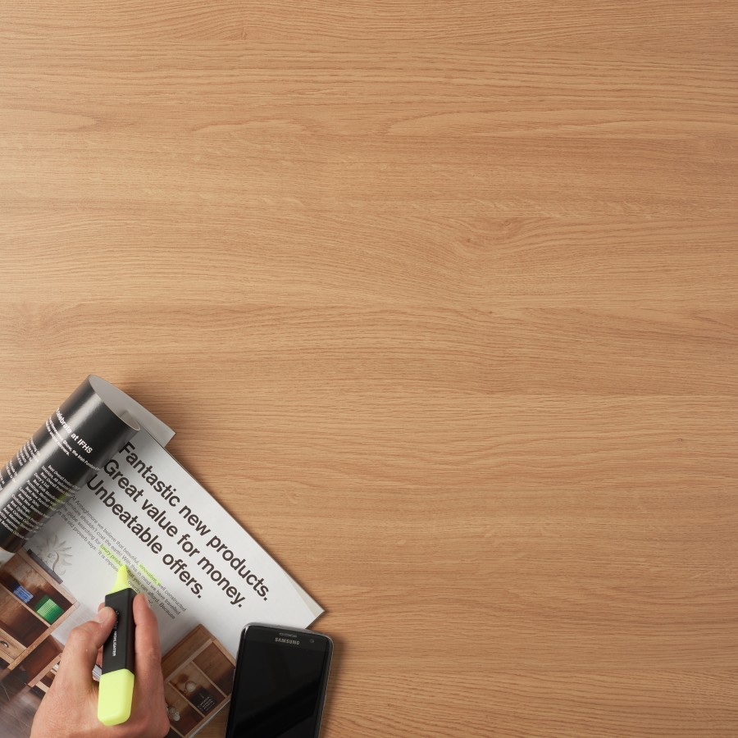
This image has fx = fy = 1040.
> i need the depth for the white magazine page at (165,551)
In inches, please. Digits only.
31.5
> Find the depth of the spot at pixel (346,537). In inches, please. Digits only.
31.6
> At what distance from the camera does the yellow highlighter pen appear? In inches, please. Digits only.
29.9
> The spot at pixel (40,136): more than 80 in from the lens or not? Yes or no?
No
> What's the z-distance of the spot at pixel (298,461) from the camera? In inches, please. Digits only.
31.5
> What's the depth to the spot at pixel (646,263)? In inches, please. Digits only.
32.2
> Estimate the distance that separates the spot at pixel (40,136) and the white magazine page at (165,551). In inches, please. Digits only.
13.2
